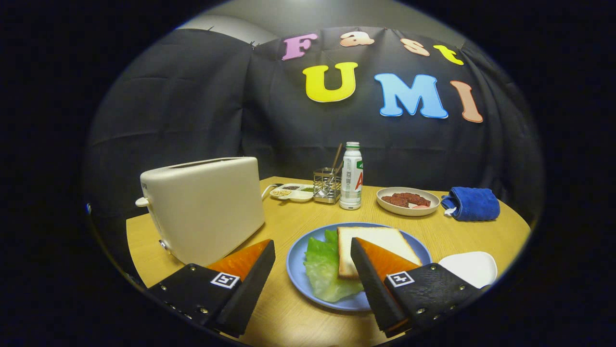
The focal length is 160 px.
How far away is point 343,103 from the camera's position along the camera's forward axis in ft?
2.25

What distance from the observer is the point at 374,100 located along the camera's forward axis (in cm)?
62.2

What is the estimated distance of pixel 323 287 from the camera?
127mm

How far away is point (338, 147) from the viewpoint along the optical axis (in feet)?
2.40

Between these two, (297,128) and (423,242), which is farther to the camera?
(297,128)

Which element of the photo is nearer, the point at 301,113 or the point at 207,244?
the point at 207,244

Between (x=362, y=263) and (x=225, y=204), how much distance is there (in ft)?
0.66

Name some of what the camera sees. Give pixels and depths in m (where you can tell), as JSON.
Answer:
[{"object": "cream toaster", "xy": [207, 207], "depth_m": 0.169}, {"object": "small white tray", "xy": [474, 268]}, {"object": "folded blue cloth", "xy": [474, 203]}, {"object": "white bottle", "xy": [352, 176], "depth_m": 0.399}, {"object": "wire utensil holder", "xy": [327, 186]}, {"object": "divided condiment dish", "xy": [291, 192], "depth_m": 0.510}]

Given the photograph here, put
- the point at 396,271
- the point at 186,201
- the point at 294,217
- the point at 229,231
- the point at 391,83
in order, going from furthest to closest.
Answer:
the point at 391,83 > the point at 294,217 > the point at 229,231 > the point at 186,201 > the point at 396,271

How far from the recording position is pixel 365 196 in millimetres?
527

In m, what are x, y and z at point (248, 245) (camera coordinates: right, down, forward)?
(-0.119, 0.145, 0.242)

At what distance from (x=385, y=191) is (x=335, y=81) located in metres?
0.68

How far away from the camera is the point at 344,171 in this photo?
409 millimetres

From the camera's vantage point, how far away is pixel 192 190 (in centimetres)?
14.6

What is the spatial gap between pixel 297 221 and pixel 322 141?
0.53 meters

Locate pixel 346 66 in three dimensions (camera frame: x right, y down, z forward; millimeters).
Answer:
(189, -708, 632)

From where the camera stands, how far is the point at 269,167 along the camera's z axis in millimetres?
903

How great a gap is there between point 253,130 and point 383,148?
0.77 meters
